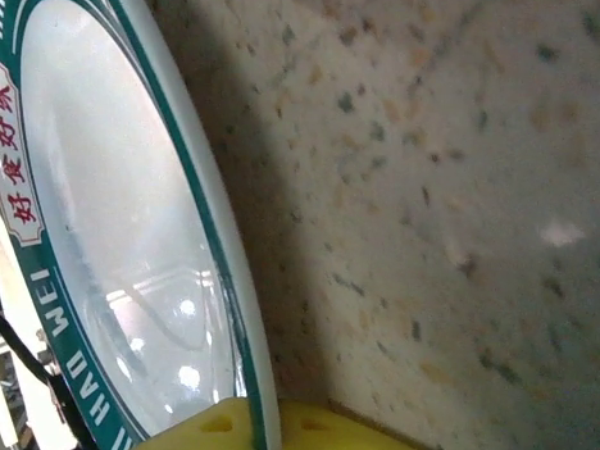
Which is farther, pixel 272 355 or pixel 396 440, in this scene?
pixel 272 355

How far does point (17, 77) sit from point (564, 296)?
0.525 ft

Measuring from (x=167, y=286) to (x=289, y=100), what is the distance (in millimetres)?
72

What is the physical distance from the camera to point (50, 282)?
0.19 m

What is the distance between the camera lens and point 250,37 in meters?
0.08

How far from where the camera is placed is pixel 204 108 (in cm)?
9.2

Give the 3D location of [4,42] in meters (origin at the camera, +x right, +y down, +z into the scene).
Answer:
(-0.087, -0.054, 0.143)

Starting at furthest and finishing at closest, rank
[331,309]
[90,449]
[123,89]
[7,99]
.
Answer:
[90,449], [7,99], [123,89], [331,309]

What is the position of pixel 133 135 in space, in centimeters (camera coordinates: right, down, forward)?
(-3.8, -2.0, 11.3)

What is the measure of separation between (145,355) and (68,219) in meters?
0.06

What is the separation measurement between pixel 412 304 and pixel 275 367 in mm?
42

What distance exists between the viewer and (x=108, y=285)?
164 millimetres

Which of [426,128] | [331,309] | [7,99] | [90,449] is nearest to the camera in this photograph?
[426,128]

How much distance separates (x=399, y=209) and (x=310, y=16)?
0.03 m

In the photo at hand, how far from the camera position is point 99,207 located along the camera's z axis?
146 mm

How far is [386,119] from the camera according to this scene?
0.06m

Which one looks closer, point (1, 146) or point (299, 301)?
point (299, 301)

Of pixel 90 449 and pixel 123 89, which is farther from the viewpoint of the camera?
pixel 90 449

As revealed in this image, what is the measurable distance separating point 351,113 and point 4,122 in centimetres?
15.2

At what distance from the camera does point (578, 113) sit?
4.5cm

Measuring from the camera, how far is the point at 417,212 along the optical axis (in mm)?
62

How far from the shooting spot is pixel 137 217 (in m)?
0.13

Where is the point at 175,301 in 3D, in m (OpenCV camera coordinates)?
(-0.032, 0.020, 0.127)
